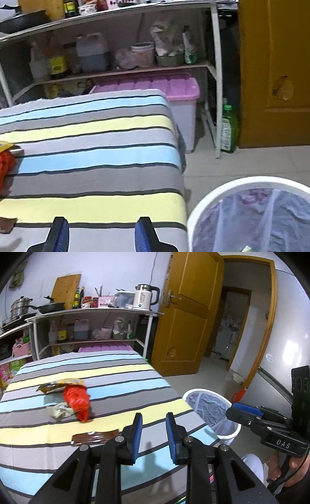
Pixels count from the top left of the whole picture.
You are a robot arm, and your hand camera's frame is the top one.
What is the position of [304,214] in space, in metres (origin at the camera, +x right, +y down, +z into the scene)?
(0.240, 0.121, 0.316)

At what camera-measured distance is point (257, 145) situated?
1225 mm

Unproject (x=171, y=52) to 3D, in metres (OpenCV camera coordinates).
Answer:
(0.092, -0.373, 1.222)

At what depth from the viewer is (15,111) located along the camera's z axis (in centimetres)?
56.7

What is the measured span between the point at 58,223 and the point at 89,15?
0.94 metres

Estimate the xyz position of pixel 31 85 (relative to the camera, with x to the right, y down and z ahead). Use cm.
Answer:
(-68.4, -24.9, 127.3)

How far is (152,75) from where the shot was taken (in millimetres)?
1353

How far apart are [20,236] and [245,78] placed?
3.551 ft

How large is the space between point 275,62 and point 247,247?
917 mm

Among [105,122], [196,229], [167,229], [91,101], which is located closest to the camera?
[167,229]

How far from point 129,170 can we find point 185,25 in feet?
3.69

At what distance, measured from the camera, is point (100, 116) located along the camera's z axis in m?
0.48

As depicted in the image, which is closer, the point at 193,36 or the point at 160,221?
the point at 160,221

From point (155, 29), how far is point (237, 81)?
0.46 m

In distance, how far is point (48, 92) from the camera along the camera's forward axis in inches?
55.31

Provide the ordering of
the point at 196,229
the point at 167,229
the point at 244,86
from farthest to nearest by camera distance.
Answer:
the point at 244,86
the point at 196,229
the point at 167,229

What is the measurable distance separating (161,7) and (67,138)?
778 millimetres

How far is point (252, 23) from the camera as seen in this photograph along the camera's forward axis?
95.9 centimetres

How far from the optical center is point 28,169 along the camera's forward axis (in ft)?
1.12

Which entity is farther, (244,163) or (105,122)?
(244,163)

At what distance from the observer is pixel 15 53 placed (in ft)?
3.81

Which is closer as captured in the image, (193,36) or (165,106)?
(165,106)

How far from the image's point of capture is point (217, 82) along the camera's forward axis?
1.02 meters
